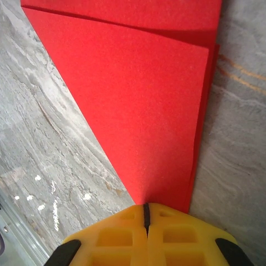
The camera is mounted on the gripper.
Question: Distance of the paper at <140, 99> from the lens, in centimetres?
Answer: Somewhere near 7.4 centimetres.

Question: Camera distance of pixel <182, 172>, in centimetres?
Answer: 7.3 centimetres or so.

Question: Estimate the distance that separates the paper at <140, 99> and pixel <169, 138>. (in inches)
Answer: Around 0.6 inches.

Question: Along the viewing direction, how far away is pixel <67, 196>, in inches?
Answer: 6.0 inches or so.

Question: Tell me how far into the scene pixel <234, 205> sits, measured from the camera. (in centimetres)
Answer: I'd estimate 6.5 centimetres.

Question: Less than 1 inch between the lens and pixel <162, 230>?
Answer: nope

